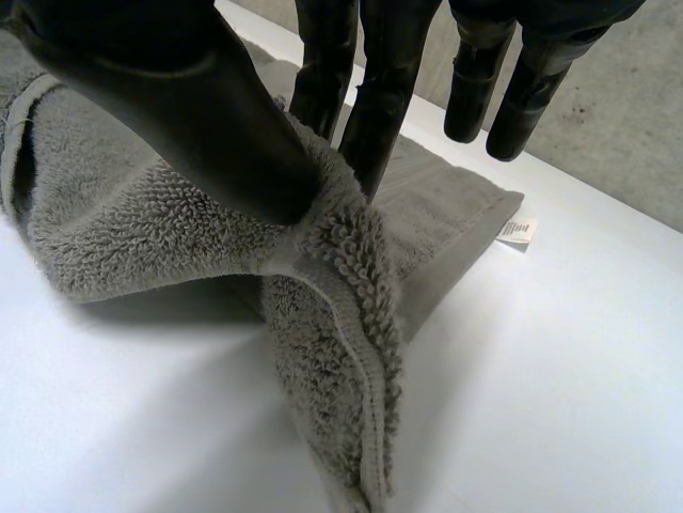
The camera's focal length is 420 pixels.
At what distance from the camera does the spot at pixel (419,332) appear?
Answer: approximately 11.7 in
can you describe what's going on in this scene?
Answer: A robot hand with black fingers is pinching part of a grey terry towel. The towel lies on a smooth white surface, with a small white tag sticking out at one corner. A plain grey wall is behind it.
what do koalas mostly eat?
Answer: Koalas mostly eat eucalyptus leaves.
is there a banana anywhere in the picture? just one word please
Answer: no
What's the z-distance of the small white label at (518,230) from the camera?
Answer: approximately 16.5 in
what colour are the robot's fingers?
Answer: black
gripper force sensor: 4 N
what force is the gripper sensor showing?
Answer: 4 N
